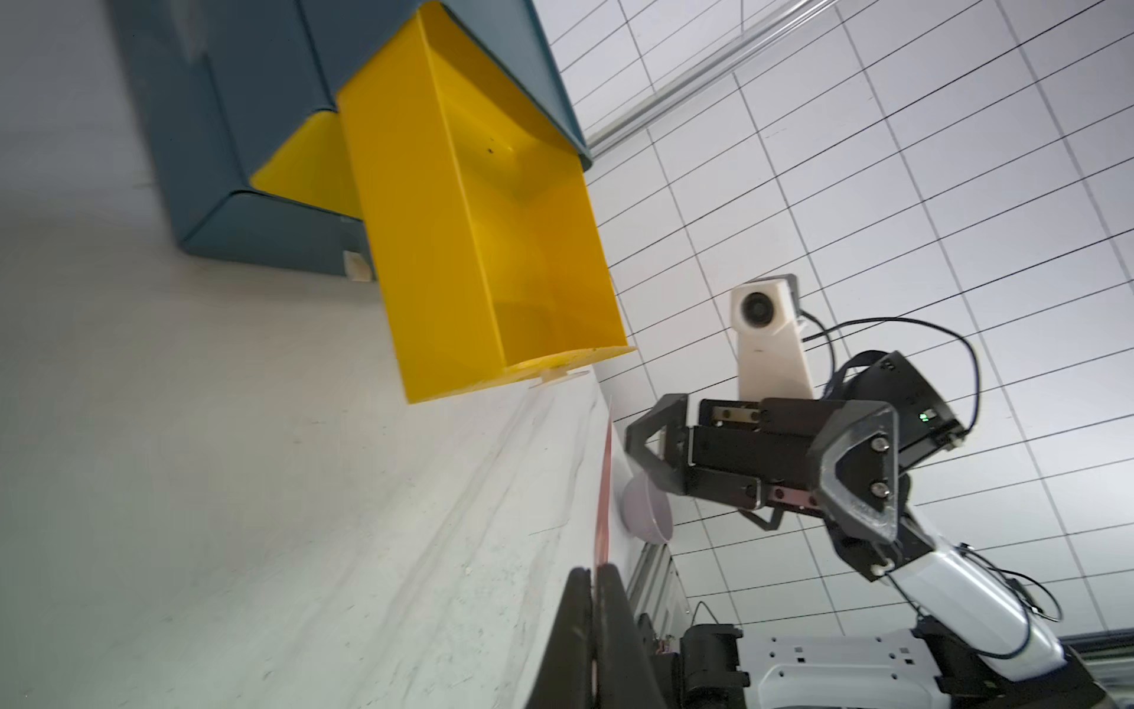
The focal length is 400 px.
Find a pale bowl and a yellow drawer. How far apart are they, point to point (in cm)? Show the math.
Pale bowl: pixel (647, 510), depth ≈ 63.3 cm
Yellow drawer: pixel (429, 245), depth ≈ 17.5 cm
Difference in the image plane ≈ 32.4 cm
Depth difference = 63.3 - 17.5 = 45.8 cm
Straight-line distance = sqrt(difference in the image plane^2 + depth difference^2) = sqrt(32.4^2 + 45.8^2) = 56.1 cm
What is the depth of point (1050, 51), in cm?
54.2
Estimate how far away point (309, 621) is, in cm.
23.9
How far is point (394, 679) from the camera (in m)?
0.270
